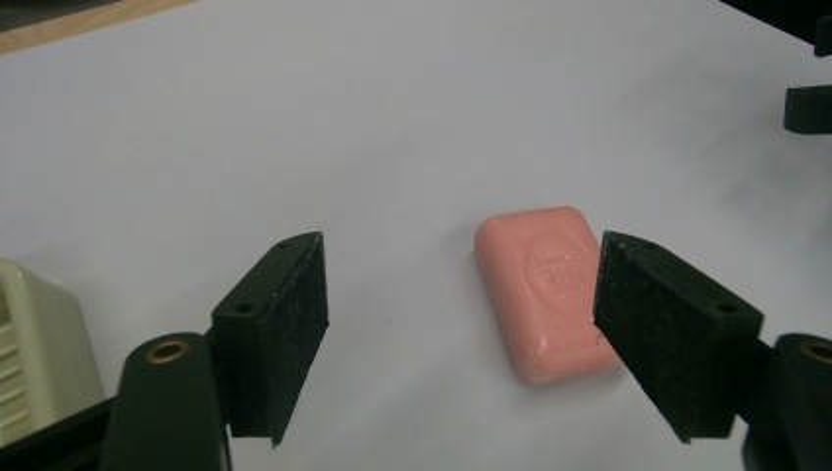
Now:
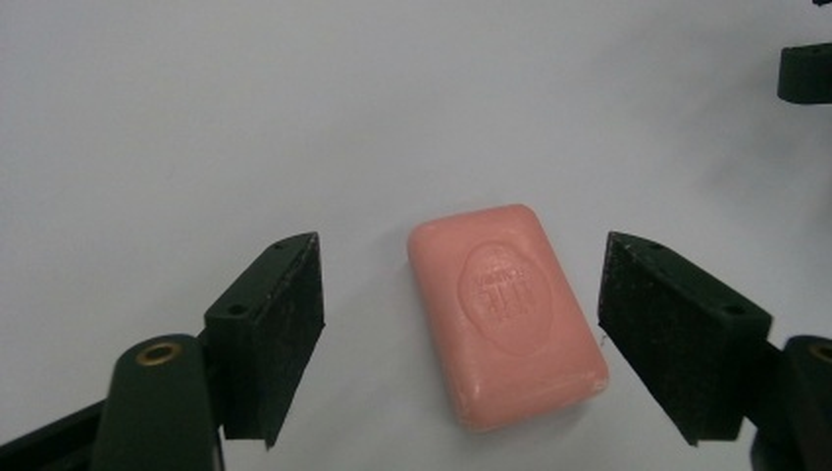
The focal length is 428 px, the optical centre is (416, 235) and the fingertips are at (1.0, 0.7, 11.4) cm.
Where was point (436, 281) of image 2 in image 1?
[504, 262]
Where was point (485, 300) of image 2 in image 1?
[546, 277]
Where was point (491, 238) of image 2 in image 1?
[548, 230]
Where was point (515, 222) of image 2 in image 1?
[566, 219]
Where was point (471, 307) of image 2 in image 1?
[535, 281]
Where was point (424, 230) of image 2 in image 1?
[492, 223]
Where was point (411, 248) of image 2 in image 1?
[479, 237]
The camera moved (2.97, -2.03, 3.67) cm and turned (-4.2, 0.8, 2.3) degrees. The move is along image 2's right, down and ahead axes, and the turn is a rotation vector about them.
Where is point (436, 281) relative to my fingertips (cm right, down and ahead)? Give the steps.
Match in image 1: (504, 262)
Lens distortion: small
Without the rotation = (504, 262) rotated by (4.2, -0.8, -2.3) degrees = (498, 227)
Parallax in x = 498 - 436 = 62 px
Pixels from centre = 498 - 416 = 82 px
Depth = (focal length * move right - pixels from centre * move ahead) / parallax = (428 * 2.97 - 82 * 3.67) / 62 = (1271.16 - 300.94) / 62 = 970.22 / 62 = 15.6 cm
Right of the camera = (x - centre x) * depth / focal length = (436 - 416) * 15.6 / 428 = 0.7 cm
Down from the camera = (y - centre y) * depth / focal length = (281 - 235) * 15.6 / 428 = 1.7 cm
Offset = (right, down, depth) - fingertips = (0.7, 1.7, 15.6) - (1.0, 0.7, 11.4) = (-0.3, 1.0, 4.2) cm
Between the fingers? no
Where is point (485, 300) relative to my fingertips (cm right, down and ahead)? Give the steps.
Match in image 1: (546, 277)
Lens distortion: small
Without the rotation = (546, 277) rotated by (4.2, -0.8, -2.3) degrees = (540, 240)
Parallax in y = 240 - 300 = -60 px
Pixels from centre = 240 - 235 = 5 px
Depth = (focal length * move down - pixels from centre * move ahead) / parallax = (428 * (-2.03) - 5 * 3.67) / (-60) = (-868.84 - 18.35) / (-60) = -887.19 / (-60) = 14.8 cm
Right of the camera = (x - centre x) * depth / focal length = (485 - 416) * 14.8 / 428 = 2.4 cm
Down from the camera = (y - centre y) * depth / focal length = (300 - 235) * 14.8 / 428 = 2.2 cm
Offset = (right, down, depth) - fingertips = (2.4, 2.2, 14.8) - (1.0, 0.7, 11.4) = (1.4, 1.5, 3.4) cm
Between the fingers? no
